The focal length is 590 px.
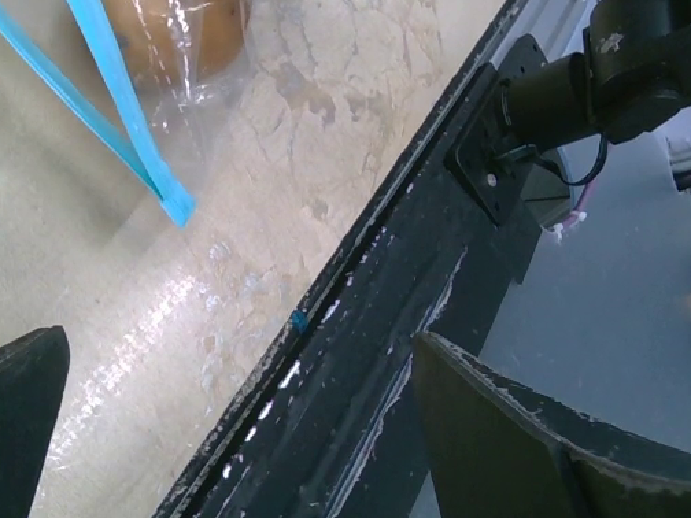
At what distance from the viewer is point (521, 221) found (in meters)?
0.479

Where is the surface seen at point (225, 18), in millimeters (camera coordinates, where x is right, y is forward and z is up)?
(-57, 273, 115)

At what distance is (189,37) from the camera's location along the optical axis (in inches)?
10.35

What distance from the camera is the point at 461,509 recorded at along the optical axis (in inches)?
4.45

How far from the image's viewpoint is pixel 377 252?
14.27 inches

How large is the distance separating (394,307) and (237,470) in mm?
140

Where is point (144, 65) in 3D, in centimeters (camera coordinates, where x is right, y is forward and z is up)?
(-9.1, 25.4, 8.7)

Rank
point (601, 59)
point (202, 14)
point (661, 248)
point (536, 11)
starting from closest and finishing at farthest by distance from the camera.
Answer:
1. point (202, 14)
2. point (601, 59)
3. point (536, 11)
4. point (661, 248)

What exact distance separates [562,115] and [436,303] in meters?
0.174

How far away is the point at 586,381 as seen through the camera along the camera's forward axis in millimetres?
503

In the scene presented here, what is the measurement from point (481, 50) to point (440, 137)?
0.399 feet

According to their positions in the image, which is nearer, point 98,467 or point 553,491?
point 553,491

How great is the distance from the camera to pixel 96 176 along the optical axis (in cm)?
24.6

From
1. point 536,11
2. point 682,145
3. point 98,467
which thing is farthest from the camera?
point 682,145

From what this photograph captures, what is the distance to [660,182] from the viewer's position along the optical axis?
0.708 m

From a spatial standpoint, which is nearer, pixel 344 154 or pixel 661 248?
pixel 344 154

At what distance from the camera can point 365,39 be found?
39.7cm

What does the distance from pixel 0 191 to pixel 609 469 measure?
0.227 m

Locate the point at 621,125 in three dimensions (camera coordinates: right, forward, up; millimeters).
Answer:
(181, 415, 89)

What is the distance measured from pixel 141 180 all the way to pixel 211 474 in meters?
0.137

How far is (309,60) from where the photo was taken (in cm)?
35.6

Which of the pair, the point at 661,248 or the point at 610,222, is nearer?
the point at 610,222

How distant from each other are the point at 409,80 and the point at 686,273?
45.6cm
